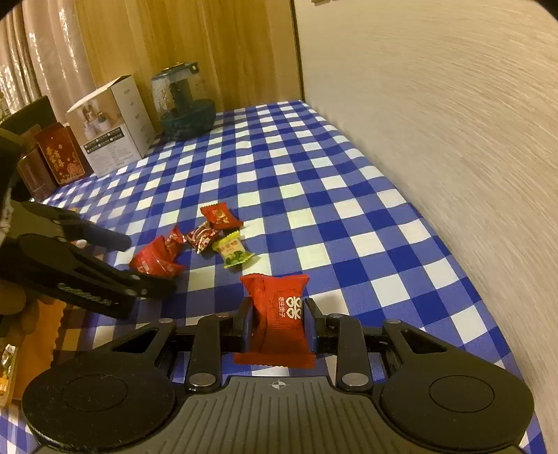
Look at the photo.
Can you tell how far the point at (484, 119) is from the camera in cm?
13.5 centimeters
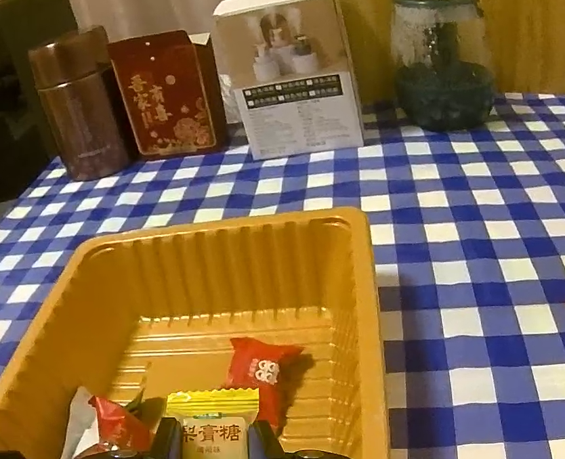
Can you tell how far the point at (351, 256) is from the camera in cm?
30.3 centimeters
